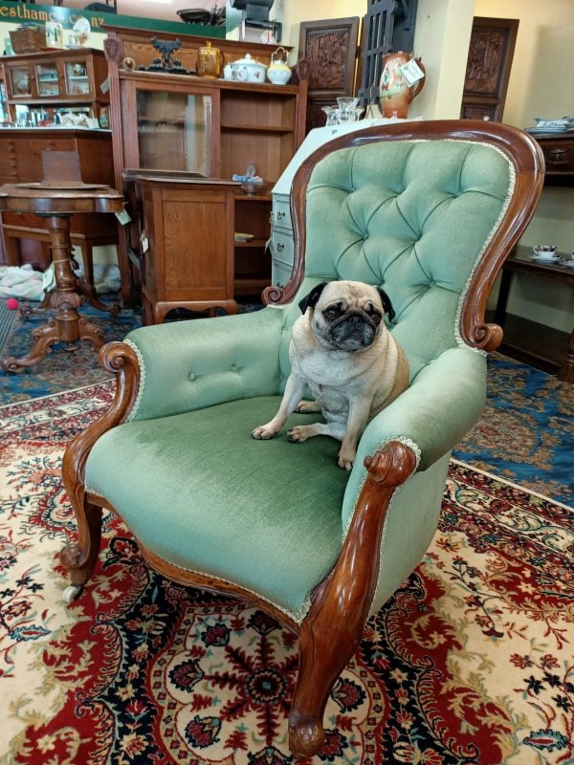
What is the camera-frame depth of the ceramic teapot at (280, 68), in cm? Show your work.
Edges: (279, 46), (279, 85)
True span across the view ≈ 31.0 cm
Span in pixels = 85 − 46 = 39 px
Focal length ≈ 530 px
Depth = focal length × true span ÷ span in pixels = 530 × 31.0 ÷ 39 = 421.3 cm
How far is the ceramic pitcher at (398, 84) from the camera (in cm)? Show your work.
Edges: (405, 52), (395, 118)
True span across the view ≈ 38.8 cm
Span in pixels = √((405 − 395)² + (118 − 52)²) = 67 px
Depth = focal length × true span ÷ span in pixels = 530 × 38.8 ÷ 67 = 306.9 cm
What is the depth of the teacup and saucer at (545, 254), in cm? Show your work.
Edges: (532, 253), (558, 254)
True span across the view ≈ 16.8 cm
Span in pixels = √((558 − 532)² + (254 − 253)²) = 26 px
Depth = focal length × true span ÷ span in pixels = 530 × 16.8 ÷ 26 = 342.5 cm
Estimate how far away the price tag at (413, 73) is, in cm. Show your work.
Edges: (405, 63), (417, 82)
True span across the view ≈ 13.1 cm
Span in pixels = √((417 − 405)² + (82 − 63)²) = 22 px
Depth = focal length × true span ÷ span in pixels = 530 × 13.1 ÷ 22 = 315.6 cm
